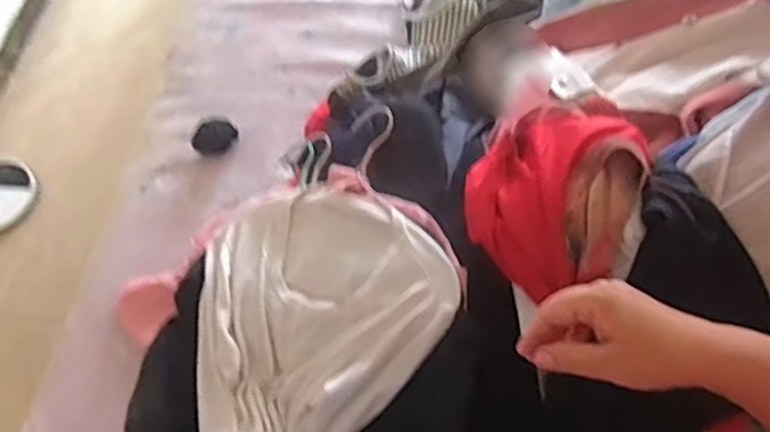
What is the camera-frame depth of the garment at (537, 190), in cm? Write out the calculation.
Edge pixels: (540, 107), (539, 303)
Real size across the view ≈ 23.3 cm
Size in the image = √((540 - 539)² + (303 - 107)²) = 196 px
Focal length ≈ 690 px
Depth = focal length · real size / size in the image = 690 · 23.3 / 196 = 82.0 cm
